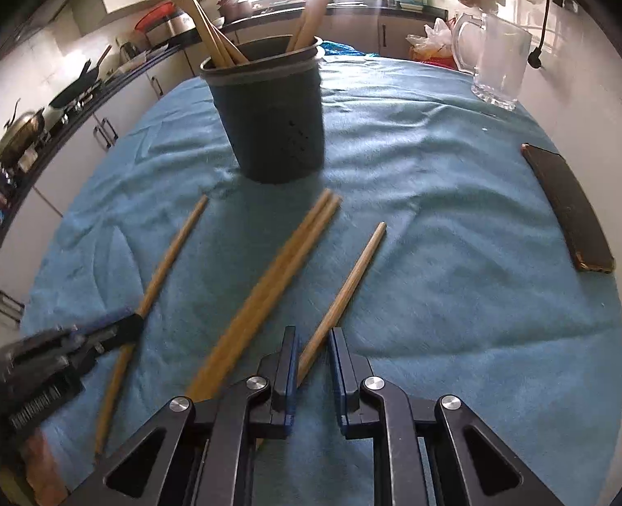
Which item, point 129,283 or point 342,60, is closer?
point 129,283

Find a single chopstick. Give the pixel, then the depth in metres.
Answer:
(350, 277), 0.141 metres

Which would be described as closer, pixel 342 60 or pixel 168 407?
pixel 168 407

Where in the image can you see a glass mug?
[499,64]

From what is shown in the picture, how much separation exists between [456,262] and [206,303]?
160 mm

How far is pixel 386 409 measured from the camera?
63 millimetres

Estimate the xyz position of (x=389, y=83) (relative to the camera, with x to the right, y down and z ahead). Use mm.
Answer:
(109, -241, 284)

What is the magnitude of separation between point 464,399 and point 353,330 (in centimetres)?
7.5

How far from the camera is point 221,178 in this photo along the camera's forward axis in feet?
0.672

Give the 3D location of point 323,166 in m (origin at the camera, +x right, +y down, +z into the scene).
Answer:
(0.010, -0.071, 0.198)

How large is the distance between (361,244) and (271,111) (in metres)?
0.101

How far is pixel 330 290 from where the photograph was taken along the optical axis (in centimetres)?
14.1

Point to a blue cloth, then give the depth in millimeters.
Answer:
(459, 232), 151 millimeters

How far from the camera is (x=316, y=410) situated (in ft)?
0.353

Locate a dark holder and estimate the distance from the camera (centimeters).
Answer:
(275, 122), 14.4 centimeters

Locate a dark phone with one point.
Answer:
(569, 212)

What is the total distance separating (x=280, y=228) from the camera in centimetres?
16.9

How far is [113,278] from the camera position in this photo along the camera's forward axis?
0.546 feet

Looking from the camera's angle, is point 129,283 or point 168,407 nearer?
point 168,407

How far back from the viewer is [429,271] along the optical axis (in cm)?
14.0

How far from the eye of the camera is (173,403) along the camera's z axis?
6.2 centimetres

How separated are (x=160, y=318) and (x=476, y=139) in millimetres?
329
